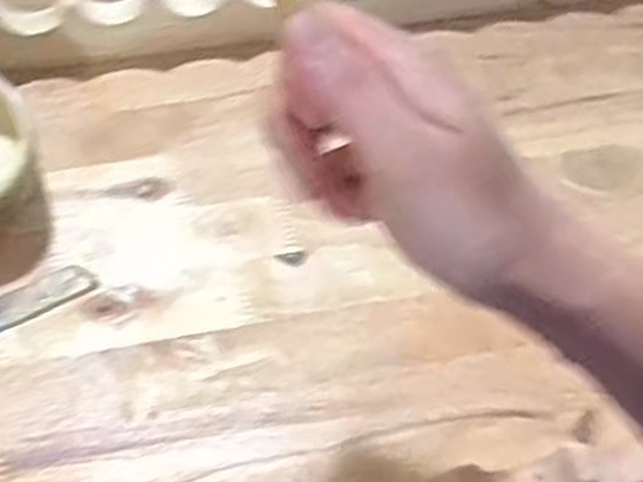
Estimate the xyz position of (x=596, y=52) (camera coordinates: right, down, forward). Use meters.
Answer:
(0.175, -0.120, 0.595)

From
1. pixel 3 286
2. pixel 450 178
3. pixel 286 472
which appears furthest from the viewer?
pixel 3 286

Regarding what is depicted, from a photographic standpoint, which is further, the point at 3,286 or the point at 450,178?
the point at 3,286

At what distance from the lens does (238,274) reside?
1.658 ft

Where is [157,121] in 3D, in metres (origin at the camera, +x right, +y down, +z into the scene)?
(-0.100, -0.072, 0.562)

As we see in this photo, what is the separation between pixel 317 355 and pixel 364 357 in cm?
2.4

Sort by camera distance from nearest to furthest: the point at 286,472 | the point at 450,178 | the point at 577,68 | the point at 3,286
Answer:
the point at 450,178
the point at 286,472
the point at 3,286
the point at 577,68

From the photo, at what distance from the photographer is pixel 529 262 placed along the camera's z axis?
278mm

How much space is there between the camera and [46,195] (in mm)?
526

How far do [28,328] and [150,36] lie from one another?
19.2 centimetres

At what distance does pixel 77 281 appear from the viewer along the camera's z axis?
49.8 centimetres

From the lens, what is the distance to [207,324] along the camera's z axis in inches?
19.27

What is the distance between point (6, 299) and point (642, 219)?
35.7 centimetres

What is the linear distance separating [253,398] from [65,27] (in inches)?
9.80

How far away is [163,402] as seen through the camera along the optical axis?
0.47 meters

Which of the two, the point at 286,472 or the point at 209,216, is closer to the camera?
the point at 286,472

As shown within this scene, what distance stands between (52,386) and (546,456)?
24.2 centimetres

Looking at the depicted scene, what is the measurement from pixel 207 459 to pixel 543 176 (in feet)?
0.84

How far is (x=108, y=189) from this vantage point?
0.53 m

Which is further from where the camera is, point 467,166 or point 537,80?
point 537,80

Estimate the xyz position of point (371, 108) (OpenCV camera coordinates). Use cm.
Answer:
(1.5, -3.9, 27.5)

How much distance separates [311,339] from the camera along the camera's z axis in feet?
1.60

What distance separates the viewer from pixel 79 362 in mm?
475
